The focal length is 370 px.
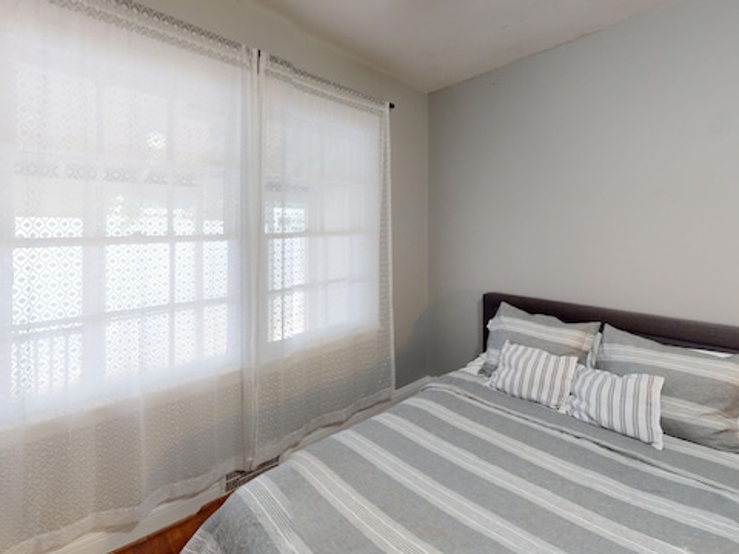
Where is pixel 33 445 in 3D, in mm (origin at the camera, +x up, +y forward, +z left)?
(-609, 1435, 1207)

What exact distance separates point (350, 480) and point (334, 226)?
148 cm

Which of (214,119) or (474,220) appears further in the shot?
(474,220)

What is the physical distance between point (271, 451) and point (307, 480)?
0.93 meters

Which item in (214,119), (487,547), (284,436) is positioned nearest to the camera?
(487,547)

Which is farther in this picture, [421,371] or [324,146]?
[421,371]

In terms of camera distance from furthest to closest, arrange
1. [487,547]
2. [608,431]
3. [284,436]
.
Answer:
1. [284,436]
2. [608,431]
3. [487,547]

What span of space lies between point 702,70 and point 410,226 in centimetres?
190

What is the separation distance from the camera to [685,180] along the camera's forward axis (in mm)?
1815

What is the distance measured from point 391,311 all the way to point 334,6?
6.06 feet

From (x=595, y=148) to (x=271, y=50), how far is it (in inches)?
75.3

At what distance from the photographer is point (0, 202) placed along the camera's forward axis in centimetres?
133

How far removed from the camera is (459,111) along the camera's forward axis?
9.17ft

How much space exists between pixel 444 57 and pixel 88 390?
2.61 meters

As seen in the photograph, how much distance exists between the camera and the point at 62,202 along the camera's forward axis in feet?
4.73

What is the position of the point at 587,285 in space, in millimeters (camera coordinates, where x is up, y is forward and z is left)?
(-52, 2197, -1332)

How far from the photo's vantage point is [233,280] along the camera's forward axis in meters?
1.90

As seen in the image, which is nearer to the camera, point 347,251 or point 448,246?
point 347,251

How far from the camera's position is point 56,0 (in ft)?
4.63

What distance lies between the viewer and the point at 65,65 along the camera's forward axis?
4.71ft

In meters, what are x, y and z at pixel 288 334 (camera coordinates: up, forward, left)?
(-0.32, 2.14, 0.44)

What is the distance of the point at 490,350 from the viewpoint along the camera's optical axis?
2.20 metres

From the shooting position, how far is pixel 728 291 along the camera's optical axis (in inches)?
67.6
